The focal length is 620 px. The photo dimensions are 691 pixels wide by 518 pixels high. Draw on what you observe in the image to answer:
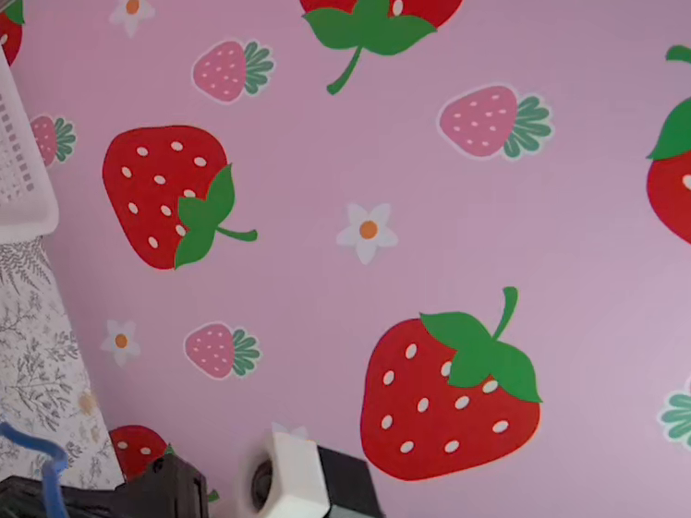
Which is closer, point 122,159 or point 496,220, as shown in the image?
point 496,220

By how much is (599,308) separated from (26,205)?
1.883 ft

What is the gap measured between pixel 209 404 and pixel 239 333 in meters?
0.10

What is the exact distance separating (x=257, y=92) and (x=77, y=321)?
1.201 feet

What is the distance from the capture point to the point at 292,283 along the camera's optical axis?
757mm

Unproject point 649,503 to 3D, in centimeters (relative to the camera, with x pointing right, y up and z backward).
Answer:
(27.6, -22.7, -72.7)

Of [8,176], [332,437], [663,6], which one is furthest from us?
[332,437]

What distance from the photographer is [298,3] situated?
0.75m

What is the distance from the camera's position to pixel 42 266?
0.71 m

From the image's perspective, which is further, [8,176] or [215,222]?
[215,222]

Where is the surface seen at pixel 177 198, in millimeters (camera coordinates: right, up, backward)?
(-208, 73, -770)

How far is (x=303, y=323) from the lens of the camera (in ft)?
2.48

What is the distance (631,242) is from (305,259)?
29.9 cm

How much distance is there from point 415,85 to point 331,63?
0.298 ft

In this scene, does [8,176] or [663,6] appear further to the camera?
[663,6]

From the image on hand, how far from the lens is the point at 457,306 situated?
73.7cm

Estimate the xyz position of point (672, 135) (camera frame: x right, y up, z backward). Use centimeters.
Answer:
(26.8, 9.8, -71.0)

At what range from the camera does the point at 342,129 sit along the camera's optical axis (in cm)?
74.5

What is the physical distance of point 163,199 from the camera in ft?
2.53

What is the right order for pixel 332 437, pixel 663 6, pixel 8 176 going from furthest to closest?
pixel 332 437, pixel 663 6, pixel 8 176

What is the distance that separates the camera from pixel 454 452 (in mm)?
744

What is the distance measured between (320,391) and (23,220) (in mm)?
390

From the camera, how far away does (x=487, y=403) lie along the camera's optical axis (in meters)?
0.74
